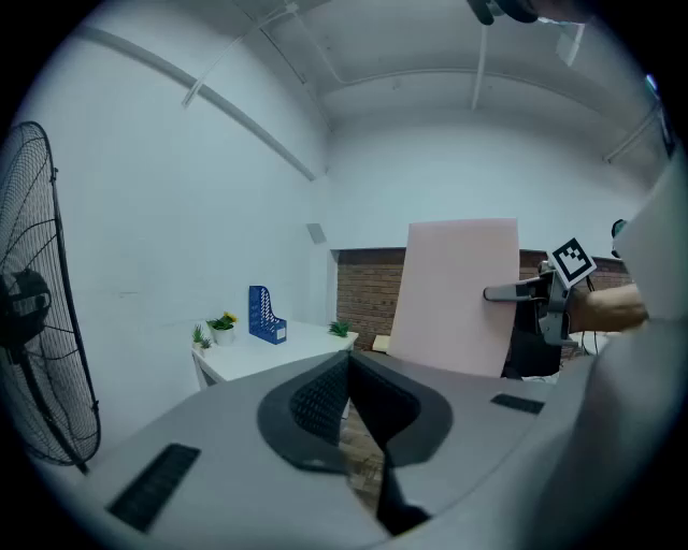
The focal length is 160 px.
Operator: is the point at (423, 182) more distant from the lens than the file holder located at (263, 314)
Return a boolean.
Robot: true
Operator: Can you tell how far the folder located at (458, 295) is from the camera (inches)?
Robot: 10.6
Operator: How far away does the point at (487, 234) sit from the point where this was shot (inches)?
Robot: 9.7
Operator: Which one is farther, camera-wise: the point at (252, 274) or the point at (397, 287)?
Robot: point at (397, 287)
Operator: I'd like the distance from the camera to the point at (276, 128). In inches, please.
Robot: 35.5
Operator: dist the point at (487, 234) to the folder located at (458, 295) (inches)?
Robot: 5.2
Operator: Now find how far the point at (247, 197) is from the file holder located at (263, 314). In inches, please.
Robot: 28.6
